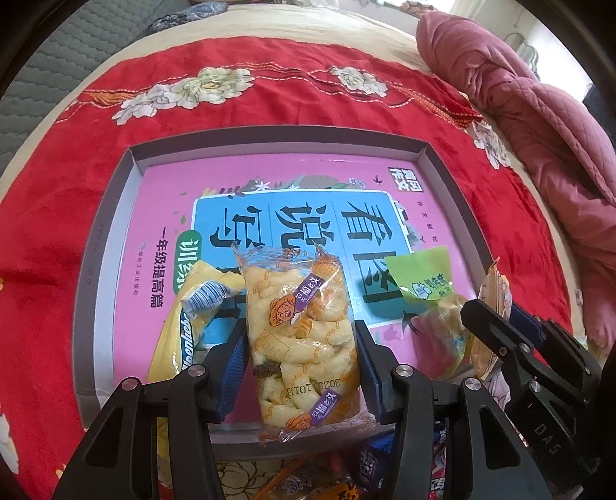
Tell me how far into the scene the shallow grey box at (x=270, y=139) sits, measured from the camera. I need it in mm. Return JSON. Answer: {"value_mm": 189}
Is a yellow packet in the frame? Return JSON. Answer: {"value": true}
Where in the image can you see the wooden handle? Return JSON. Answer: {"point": null}
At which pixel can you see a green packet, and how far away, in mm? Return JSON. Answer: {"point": [424, 281], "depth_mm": 146}
